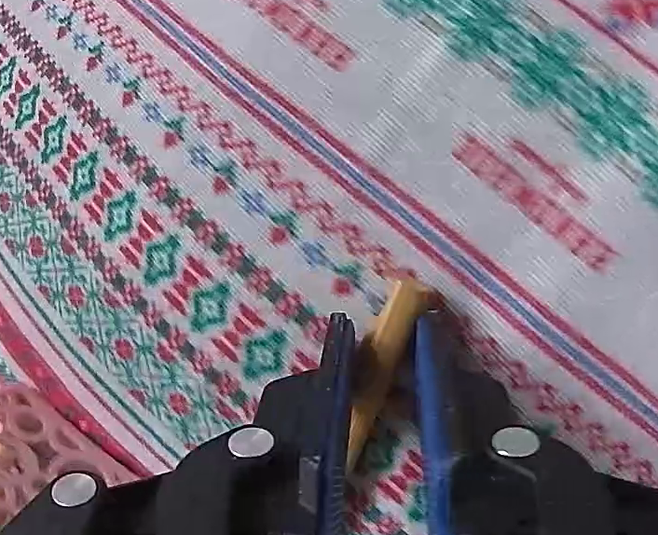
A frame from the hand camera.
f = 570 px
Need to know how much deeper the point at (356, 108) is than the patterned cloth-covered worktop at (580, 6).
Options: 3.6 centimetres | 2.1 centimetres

2.1 centimetres

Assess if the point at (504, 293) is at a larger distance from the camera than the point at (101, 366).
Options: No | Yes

No

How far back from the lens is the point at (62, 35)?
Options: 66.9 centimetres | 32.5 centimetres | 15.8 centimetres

15.8 centimetres

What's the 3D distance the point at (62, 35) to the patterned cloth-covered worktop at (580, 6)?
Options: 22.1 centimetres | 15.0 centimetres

15.0 centimetres

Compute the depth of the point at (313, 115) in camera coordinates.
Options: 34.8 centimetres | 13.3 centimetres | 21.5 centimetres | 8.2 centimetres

13.3 centimetres

